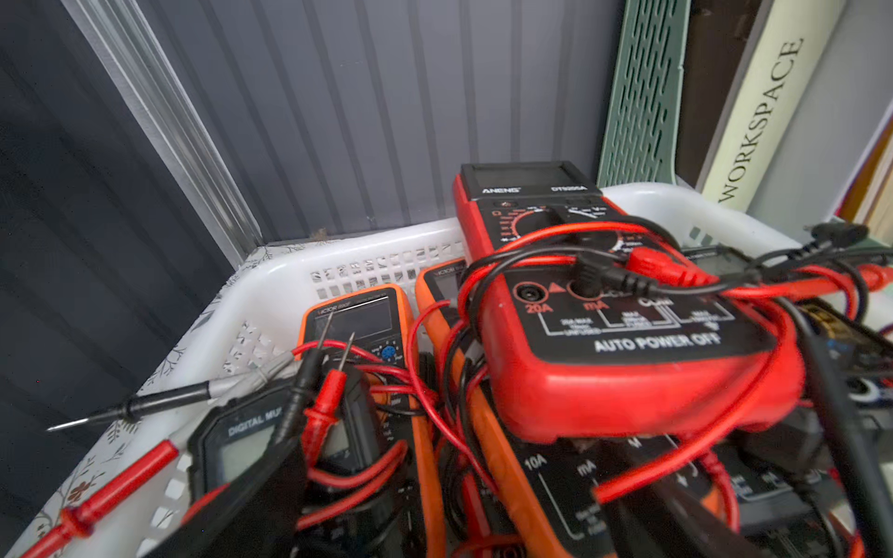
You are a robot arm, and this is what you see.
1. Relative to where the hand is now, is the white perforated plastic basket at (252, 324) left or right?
My answer: left.
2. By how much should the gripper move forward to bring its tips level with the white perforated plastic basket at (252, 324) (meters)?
Around 0.113m to go.
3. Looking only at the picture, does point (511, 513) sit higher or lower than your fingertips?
Point (511, 513) is lower in the picture.
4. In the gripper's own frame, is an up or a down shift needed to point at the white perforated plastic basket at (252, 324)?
Move down.
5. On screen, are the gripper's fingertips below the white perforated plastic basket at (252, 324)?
Yes.
